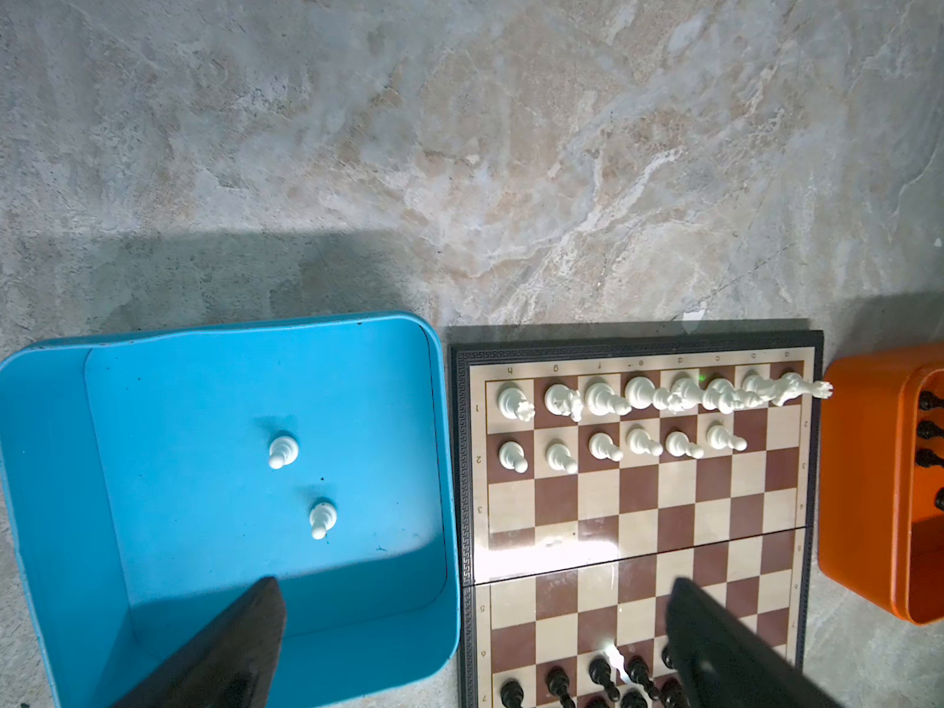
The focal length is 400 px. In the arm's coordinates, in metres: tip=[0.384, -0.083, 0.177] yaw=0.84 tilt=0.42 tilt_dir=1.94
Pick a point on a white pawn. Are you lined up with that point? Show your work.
White pawn: at (603, 449)
Spot straight below the gripper: (417, 428)
Error right in the image ~ 0.116 m
Error up in the image ~ -0.014 m
Image right, in the arm's axes = (cos(yaw), sin(yaw)) = (cos(0.84), sin(0.84)) = (0.667, 0.745)
Image up, in the arm's axes = (-sin(yaw), cos(yaw)) = (-0.745, 0.667)
Move = error right * image right + error up * image up = 0.116 * (0.667, 0.745) + (-0.014) * (-0.745, 0.667) = (0.088, 0.077) m
New position = tip + move = (0.384, -0.083) + (0.088, 0.077) = (0.472, -0.006) m
Distance to move = sqrt(0.088**2 + 0.077**2) = 0.117 m
Lined up (within 0.02 m)? 0.117 >= 0.02, so no
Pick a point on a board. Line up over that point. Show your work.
Board: at (575, 548)
Spot straight below the gripper: (417, 428)
Error right in the image ~ 0.105 m
Error up in the image ~ -0.081 m
Image right, in the arm's axes = (cos(yaw), sin(yaw)) = (cos(0.84), sin(0.84)) = (0.667, 0.745)
Image up, in the arm's axes = (-sin(yaw), cos(yaw)) = (-0.745, 0.667)
Move = error right * image right + error up * image up = 0.105 * (0.667, 0.745) + (-0.081) * (-0.745, 0.667) = (0.130, 0.024) m
New position = tip + move = (0.384, -0.083) + (0.130, 0.024) = (0.514, -0.059) m
Distance to move = sqrt(0.130**2 + 0.024**2) = 0.132 m
Already lined up (within 0.02 m)? 0.132 >= 0.02, so no
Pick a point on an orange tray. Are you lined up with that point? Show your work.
Orange tray: at (892, 551)
Spot straight below the gripper: (417, 428)
Error right in the image ~ 0.338 m
Error up in the image ~ -0.094 m
Image right, in the arm's axes = (cos(yaw), sin(yaw)) = (cos(0.84), sin(0.84)) = (0.667, 0.745)
Image up, in the arm's axes = (-sin(yaw), cos(yaw)) = (-0.745, 0.667)
Move = error right * image right + error up * image up = 0.338 * (0.667, 0.745) + (-0.094) * (-0.745, 0.667) = (0.295, 0.189) m
New position = tip + move = (0.384, -0.083) + (0.295, 0.189) = (0.679, 0.106) m
Distance to move = sqrt(0.295**2 + 0.189**2) = 0.350 m
Lined up (within 0.02 m)? 0.350 >= 0.02, so no
